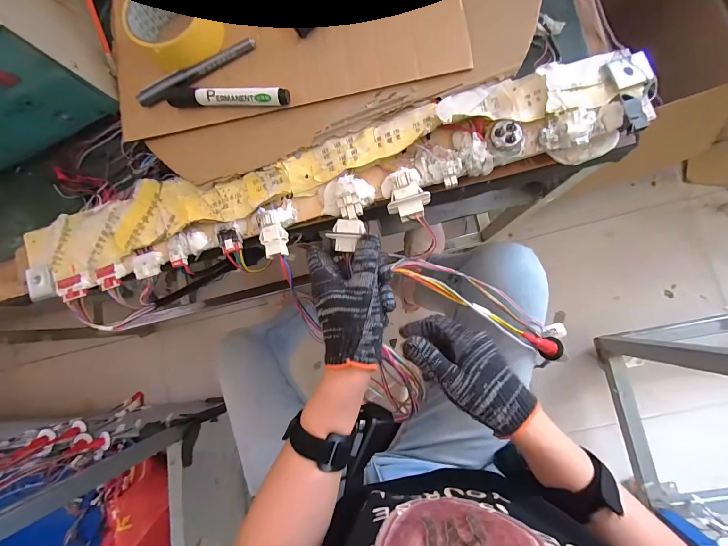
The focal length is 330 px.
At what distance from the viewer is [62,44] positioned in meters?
0.327

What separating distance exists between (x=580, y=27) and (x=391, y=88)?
0.214 meters

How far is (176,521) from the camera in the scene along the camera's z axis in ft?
2.478

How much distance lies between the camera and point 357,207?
0.318 meters

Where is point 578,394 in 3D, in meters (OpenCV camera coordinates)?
(0.679, 0.384, 1.032)

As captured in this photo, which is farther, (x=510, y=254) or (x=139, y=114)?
(x=510, y=254)

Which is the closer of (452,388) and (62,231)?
(452,388)

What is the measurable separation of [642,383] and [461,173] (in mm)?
1118

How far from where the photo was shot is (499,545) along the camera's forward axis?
218mm

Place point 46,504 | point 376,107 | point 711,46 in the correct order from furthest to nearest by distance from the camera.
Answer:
1. point 711,46
2. point 46,504
3. point 376,107

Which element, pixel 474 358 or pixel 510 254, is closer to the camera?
pixel 474 358

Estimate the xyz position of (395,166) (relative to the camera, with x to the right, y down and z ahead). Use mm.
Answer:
(32, -107, 328)

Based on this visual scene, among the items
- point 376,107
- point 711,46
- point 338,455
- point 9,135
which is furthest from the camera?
point 711,46

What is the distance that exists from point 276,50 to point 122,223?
256 mm

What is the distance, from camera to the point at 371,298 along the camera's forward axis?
296 mm

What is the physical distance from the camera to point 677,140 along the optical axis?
0.951 m

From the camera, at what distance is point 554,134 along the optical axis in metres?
0.309

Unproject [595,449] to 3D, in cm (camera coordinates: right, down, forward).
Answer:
(70.3, 53.5, 99.3)

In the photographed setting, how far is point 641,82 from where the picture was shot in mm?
308

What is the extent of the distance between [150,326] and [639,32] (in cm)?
176.8

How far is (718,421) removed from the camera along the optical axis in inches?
37.40

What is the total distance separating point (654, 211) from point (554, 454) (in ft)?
3.699

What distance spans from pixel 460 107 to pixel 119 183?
38.3cm
